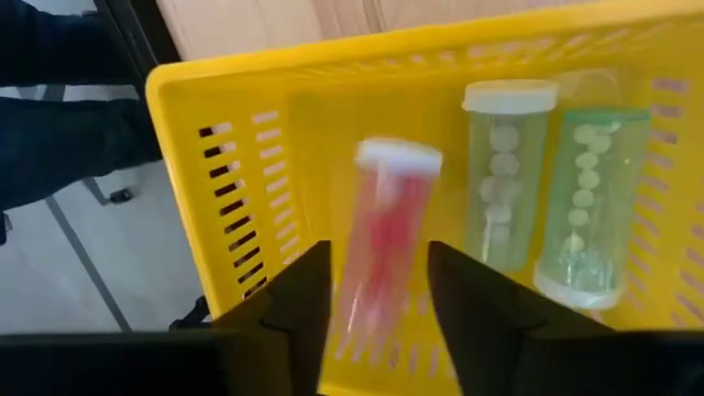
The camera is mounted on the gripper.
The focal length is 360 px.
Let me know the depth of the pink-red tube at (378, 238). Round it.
The camera is 12 cm from the pink-red tube at (378, 238).
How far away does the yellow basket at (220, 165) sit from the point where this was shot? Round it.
Around 12 cm.
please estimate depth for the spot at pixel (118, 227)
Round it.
129 cm or so.
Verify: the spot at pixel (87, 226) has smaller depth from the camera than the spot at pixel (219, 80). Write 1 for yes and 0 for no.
0
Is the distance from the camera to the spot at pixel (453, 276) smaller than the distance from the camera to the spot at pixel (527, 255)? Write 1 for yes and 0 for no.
1
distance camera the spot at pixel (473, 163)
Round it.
Roughly 13 cm.
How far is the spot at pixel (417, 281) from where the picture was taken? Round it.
About 16 cm.
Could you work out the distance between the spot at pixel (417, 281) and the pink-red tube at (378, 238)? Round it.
Looks like 5 cm.
